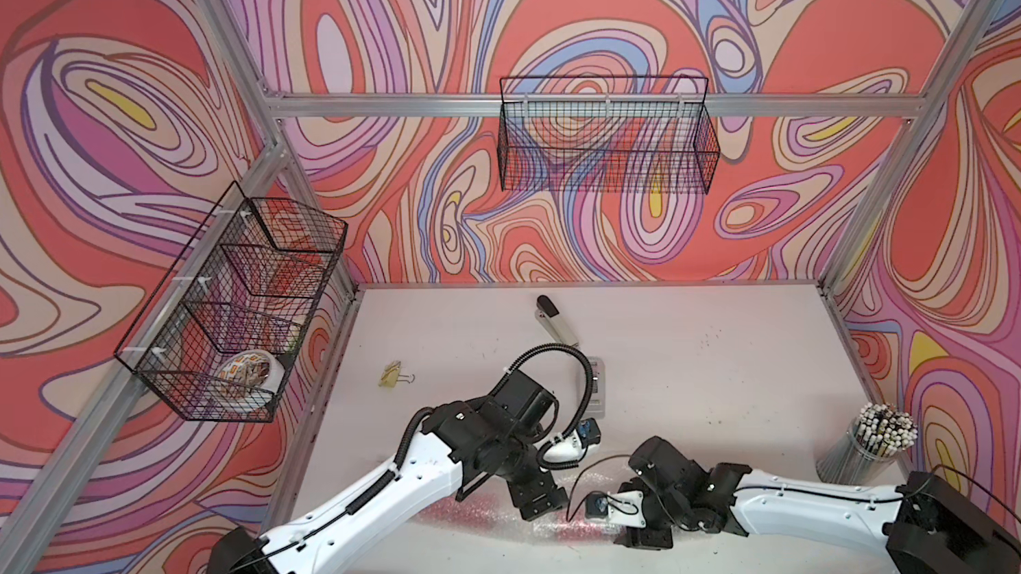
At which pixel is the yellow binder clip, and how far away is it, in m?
(389, 378), 1.035 m
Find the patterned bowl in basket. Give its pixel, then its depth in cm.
(252, 378), 73.3 cm
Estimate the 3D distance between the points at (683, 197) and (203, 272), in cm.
88.4
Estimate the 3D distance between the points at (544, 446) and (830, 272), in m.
0.921
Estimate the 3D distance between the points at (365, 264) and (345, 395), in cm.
32.8
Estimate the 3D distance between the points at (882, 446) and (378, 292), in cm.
110.6
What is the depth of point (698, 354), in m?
1.089
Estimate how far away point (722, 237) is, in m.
1.171
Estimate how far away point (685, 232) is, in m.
1.165
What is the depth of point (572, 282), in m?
1.262
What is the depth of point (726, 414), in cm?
100.0
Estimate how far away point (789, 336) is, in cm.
113.1
